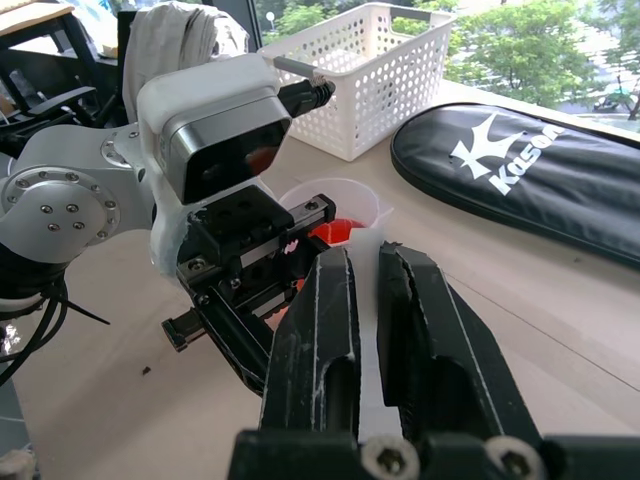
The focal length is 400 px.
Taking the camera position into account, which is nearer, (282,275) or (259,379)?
(259,379)

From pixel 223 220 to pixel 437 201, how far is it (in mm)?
332

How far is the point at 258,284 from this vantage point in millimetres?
187

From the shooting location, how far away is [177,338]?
6.75 inches

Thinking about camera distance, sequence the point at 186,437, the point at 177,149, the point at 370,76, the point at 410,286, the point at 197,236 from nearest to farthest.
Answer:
1. the point at 410,286
2. the point at 177,149
3. the point at 197,236
4. the point at 186,437
5. the point at 370,76

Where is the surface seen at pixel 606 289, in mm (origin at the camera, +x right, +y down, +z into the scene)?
(249, 41, 338)

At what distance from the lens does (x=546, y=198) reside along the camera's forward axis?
0.393 meters

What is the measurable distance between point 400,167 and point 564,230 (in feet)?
0.618

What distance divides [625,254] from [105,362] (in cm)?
47.5

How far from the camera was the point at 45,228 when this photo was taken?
0.662ft

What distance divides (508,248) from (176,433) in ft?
1.119

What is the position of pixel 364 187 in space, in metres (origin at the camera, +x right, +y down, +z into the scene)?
(0.042, -0.050, 0.359)

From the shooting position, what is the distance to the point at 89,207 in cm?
20.2

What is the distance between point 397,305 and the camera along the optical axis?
73mm

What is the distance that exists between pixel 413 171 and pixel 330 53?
10.54 inches

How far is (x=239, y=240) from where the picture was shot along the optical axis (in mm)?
162

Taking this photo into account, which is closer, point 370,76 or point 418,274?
point 418,274

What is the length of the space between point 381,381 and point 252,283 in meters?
0.112

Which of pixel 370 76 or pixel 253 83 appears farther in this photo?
pixel 370 76

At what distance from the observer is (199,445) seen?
0.298 meters

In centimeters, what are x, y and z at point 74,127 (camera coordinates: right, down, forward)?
(-13.7, -6.5, 21.8)

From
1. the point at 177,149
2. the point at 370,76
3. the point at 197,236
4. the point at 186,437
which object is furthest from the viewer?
the point at 370,76

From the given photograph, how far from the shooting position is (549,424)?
273mm
